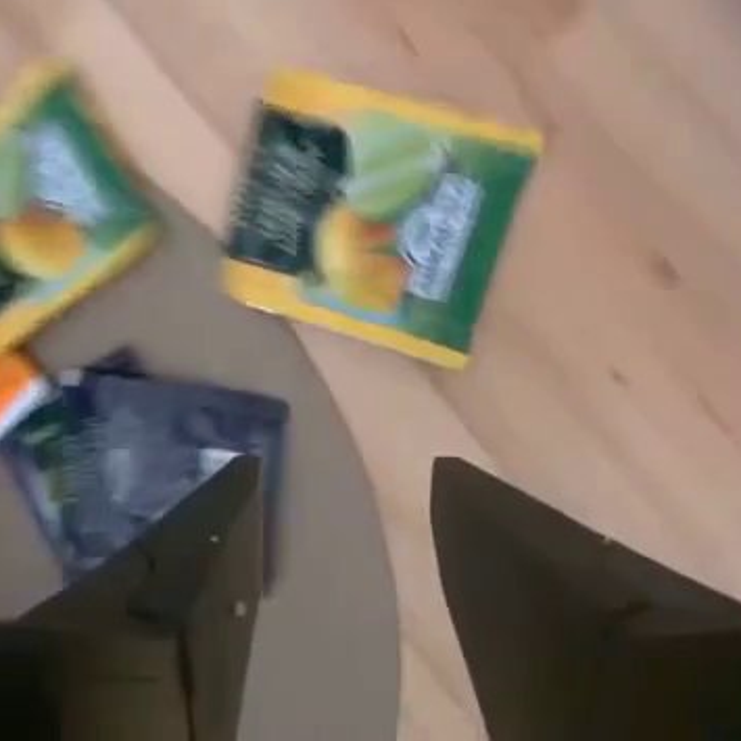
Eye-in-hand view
Operator: Tell me the width of the yellow-green lemon packet near (383, 178) in the real world.
Robot: 0.073 m
